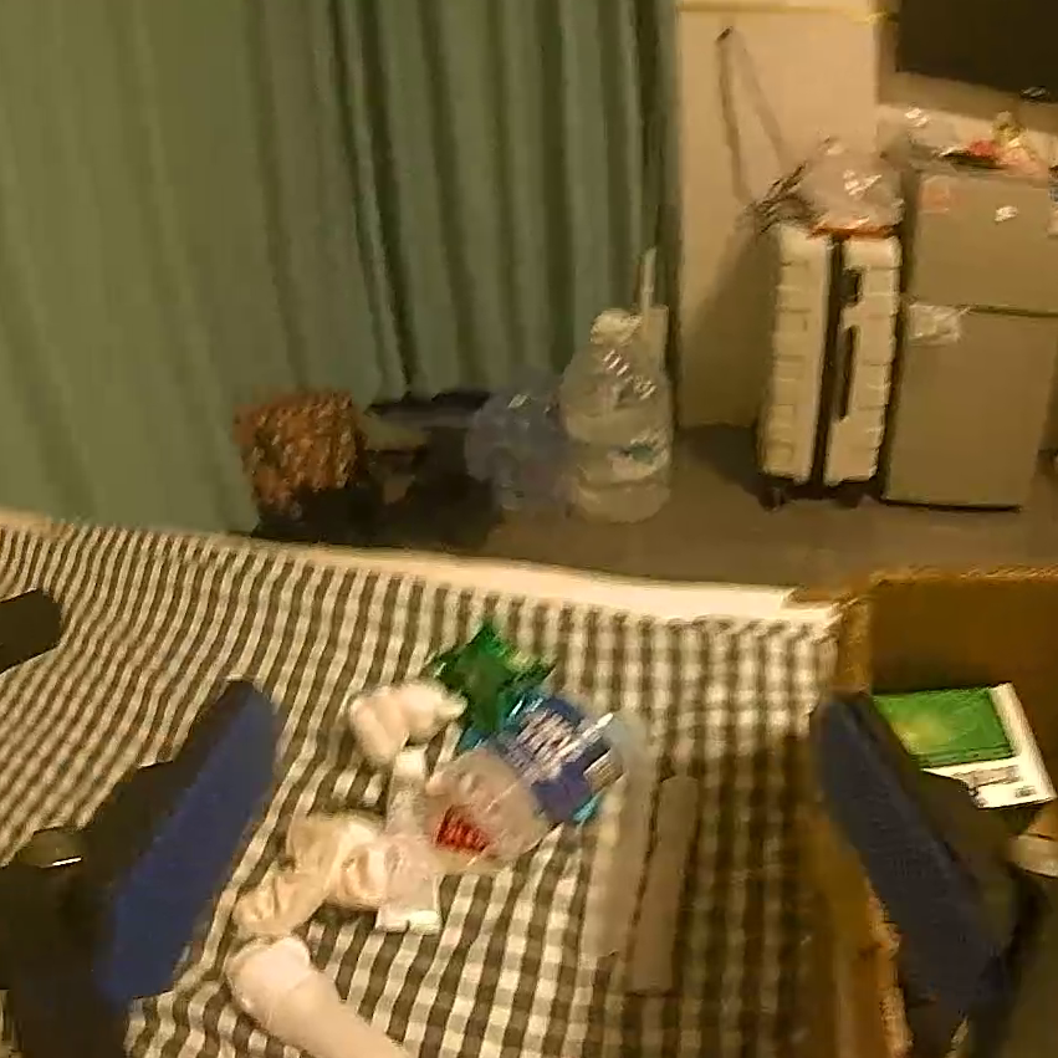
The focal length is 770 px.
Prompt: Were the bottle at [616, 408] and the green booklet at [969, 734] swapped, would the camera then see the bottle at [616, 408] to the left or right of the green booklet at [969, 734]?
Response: right

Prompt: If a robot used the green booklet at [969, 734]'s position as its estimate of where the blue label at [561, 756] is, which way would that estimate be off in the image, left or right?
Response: right

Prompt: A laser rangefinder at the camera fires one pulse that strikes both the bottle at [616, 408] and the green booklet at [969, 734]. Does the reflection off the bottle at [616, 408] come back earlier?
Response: no

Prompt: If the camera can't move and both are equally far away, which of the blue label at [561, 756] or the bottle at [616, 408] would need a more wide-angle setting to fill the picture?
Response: the bottle

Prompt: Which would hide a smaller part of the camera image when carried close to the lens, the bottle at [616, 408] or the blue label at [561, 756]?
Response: the blue label

